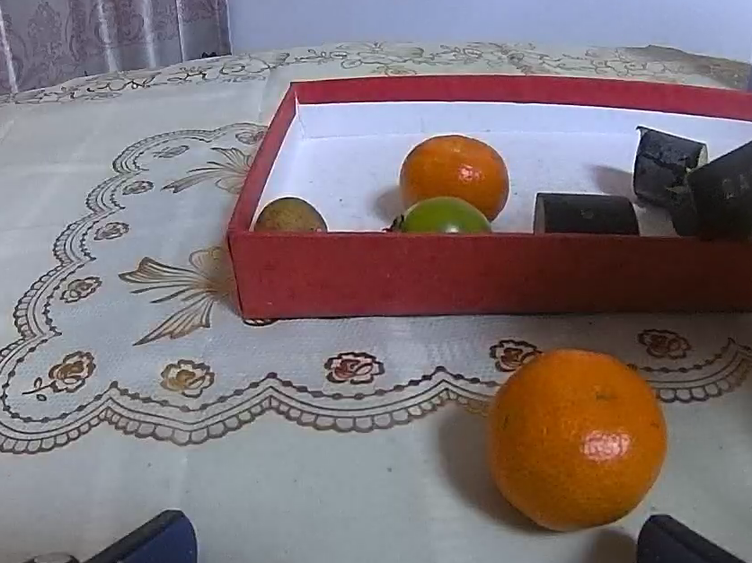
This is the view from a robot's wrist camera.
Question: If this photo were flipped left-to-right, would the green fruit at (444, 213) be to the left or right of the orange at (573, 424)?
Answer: Right

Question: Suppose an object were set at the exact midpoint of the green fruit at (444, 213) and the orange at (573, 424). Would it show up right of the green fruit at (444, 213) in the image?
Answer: Yes

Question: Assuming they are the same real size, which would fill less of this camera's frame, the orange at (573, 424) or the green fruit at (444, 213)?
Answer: The green fruit

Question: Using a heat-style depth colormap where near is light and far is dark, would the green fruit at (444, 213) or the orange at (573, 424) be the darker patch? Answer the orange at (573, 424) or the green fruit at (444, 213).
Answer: The green fruit

